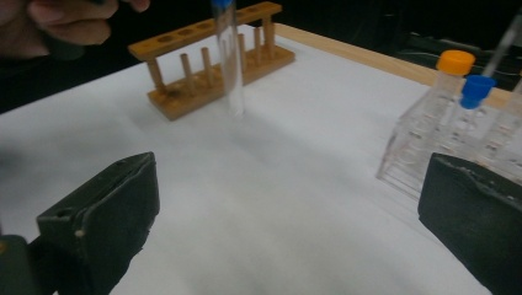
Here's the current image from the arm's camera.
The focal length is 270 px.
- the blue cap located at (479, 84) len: 2.2 cm
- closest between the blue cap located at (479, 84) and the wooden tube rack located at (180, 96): the blue cap
